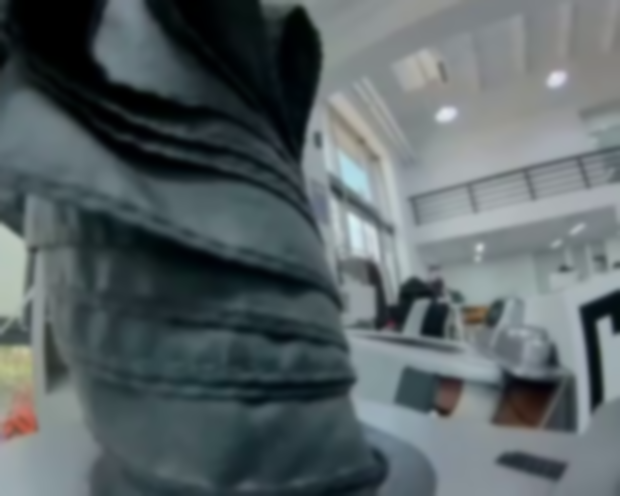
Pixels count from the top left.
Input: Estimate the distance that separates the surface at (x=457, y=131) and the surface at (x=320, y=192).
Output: They're about 5.40 metres apart.
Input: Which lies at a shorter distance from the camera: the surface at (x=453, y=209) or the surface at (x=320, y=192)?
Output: The surface at (x=320, y=192) is closest.
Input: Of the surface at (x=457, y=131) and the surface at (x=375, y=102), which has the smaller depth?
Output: The nearer one is the surface at (x=375, y=102).
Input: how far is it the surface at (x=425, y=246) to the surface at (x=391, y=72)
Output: roughly 4.07 metres
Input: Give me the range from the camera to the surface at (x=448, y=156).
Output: About 6.05 metres.
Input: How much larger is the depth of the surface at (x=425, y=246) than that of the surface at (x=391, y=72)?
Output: 2.05 metres behind.
